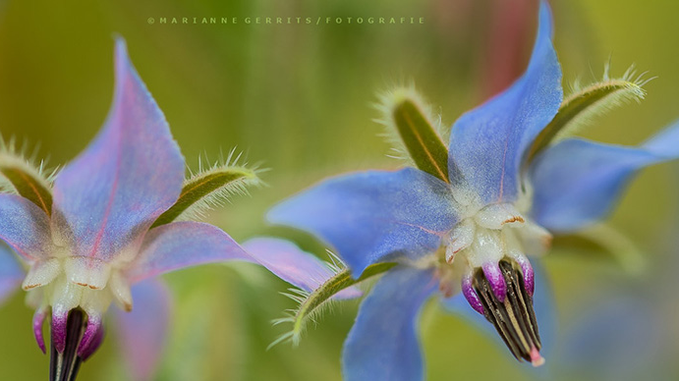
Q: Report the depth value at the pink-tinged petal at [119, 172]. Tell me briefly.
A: 7 cm.
